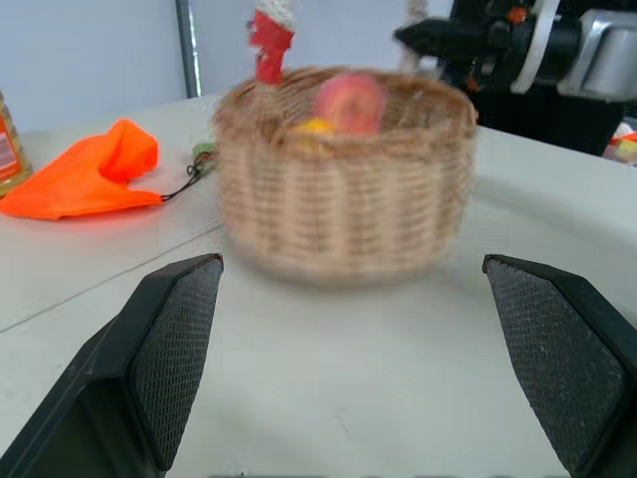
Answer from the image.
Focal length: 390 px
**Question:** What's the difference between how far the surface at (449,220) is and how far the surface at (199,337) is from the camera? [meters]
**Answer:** 0.201

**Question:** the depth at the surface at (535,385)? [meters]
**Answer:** 0.081

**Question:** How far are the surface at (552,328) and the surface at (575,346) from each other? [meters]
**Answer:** 0.007

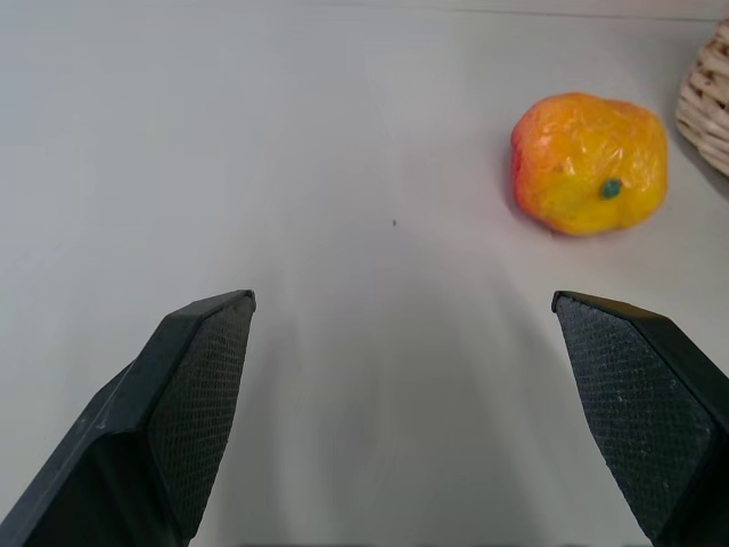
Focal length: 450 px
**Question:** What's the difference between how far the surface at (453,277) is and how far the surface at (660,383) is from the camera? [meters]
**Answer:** 0.091

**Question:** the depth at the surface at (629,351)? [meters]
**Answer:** 0.074

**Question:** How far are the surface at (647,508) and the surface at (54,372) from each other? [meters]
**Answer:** 0.144

